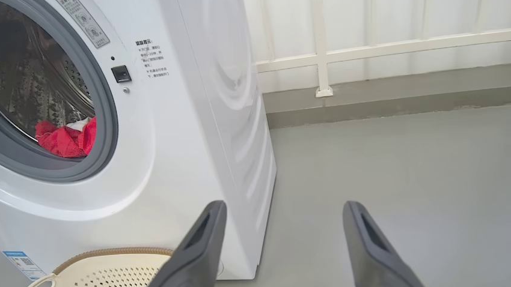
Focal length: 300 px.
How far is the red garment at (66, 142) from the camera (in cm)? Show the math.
True size ≈ 6.1 cm
Opposite edges: (65, 126), (67, 157)
Apparent size = √((67 − 65)² + (157 − 126)²) = 31 px
Depth = focal length × true size ÷ apparent size = 300 × 6.1 ÷ 31 = 59.0 cm
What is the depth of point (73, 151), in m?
0.570
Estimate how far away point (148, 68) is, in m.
0.381
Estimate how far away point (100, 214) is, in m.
0.563
